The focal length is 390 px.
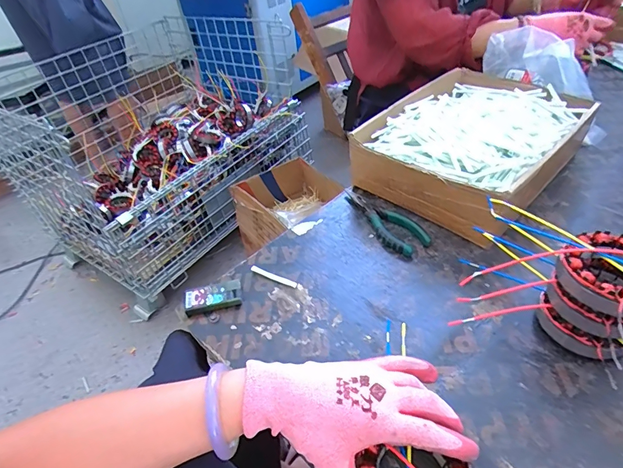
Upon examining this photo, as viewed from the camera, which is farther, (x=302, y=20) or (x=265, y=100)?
(x=265, y=100)

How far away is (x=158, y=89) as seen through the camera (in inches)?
61.06

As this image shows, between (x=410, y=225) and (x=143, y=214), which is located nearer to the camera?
(x=410, y=225)

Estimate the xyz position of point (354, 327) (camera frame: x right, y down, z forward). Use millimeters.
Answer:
(48, 104, 438)

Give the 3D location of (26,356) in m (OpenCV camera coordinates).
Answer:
(-0.851, 0.365, 1.166)

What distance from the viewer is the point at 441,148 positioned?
0.52 meters

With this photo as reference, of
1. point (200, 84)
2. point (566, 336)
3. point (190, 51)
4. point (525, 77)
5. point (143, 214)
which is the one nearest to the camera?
point (566, 336)

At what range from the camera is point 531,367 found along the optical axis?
0.39 meters

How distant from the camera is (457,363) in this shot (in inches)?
15.54

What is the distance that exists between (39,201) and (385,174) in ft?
4.07

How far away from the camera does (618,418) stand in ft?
1.13

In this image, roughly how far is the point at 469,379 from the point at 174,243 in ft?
3.13

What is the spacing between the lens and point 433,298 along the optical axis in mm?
457

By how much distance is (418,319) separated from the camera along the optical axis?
43.7 cm

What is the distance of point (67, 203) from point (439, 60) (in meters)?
1.12

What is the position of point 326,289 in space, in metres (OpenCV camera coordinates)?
(0.018, 0.069, 0.482)

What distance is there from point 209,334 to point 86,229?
3.258 ft

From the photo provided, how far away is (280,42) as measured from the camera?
1.28 m

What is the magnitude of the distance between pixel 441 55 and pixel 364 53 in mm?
257

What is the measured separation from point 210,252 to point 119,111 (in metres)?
0.74

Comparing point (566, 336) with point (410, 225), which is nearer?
point (566, 336)

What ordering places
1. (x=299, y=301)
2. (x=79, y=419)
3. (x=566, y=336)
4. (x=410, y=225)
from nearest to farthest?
(x=79, y=419) < (x=566, y=336) < (x=299, y=301) < (x=410, y=225)

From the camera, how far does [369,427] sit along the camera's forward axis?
0.28m
